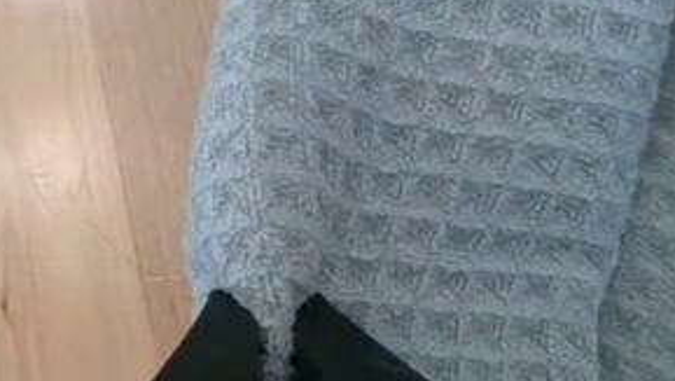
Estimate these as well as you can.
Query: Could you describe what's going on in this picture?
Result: A grey-blue cloth with a waffle-like texture fills most of the view, lying on a light wooden surface. Two dark gripper tips at the bottom have a bunched bit of the cloth between them.
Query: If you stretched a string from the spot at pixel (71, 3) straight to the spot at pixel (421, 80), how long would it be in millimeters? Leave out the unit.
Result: 158
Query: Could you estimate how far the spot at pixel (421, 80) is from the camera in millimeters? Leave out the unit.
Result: 115
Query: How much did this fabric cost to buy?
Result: Can't tell from the photo.
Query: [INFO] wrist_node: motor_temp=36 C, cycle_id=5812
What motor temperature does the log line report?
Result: 36 C
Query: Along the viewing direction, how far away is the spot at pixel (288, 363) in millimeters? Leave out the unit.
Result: 88
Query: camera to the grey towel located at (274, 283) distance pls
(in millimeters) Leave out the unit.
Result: 95
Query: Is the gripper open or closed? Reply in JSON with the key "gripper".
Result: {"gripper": "closed"}
